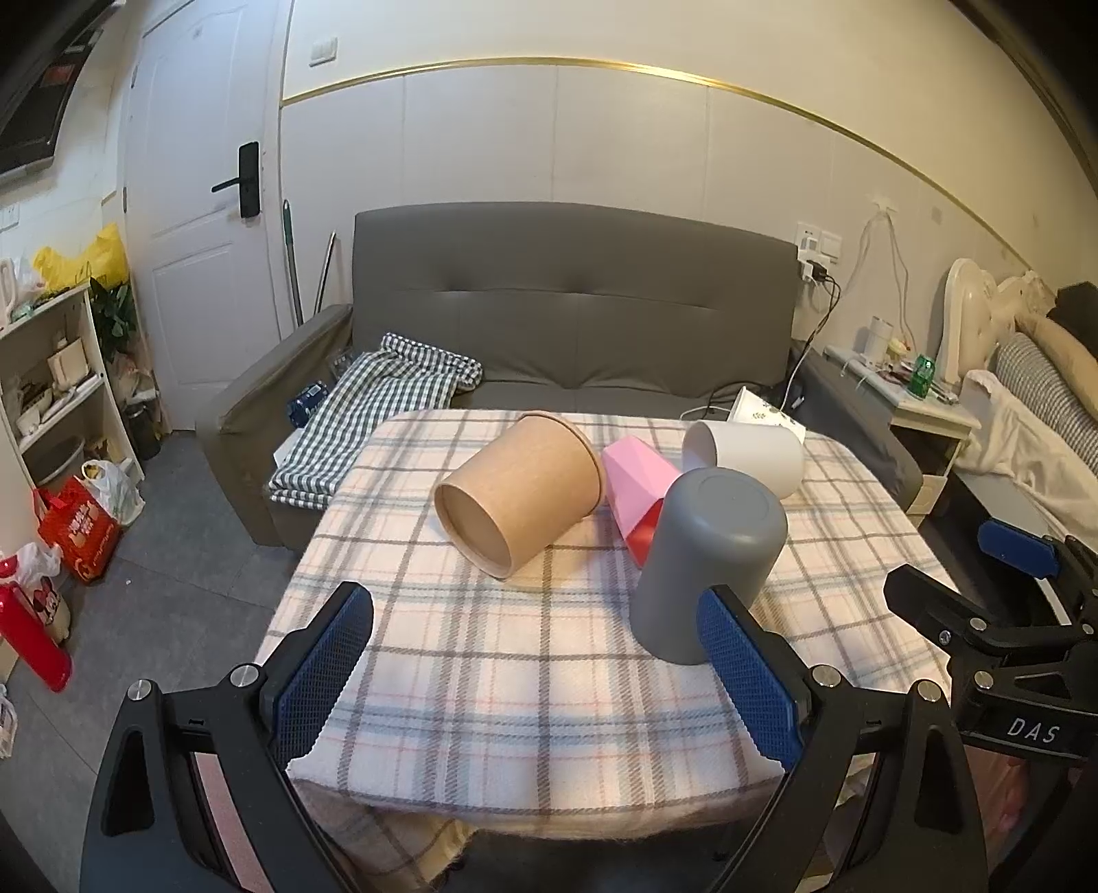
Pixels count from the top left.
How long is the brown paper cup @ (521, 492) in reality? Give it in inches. It's about 4.7 inches long.
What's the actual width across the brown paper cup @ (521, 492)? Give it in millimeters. 77 millimeters, roughly.
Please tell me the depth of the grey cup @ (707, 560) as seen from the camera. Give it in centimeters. Roughly 18.2 centimeters.
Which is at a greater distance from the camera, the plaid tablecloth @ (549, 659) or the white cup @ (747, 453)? The farther one is the white cup.
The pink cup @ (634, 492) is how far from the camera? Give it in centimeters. 28.1 centimeters from the camera.
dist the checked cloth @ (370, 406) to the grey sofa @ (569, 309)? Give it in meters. Just about 0.507 meters.
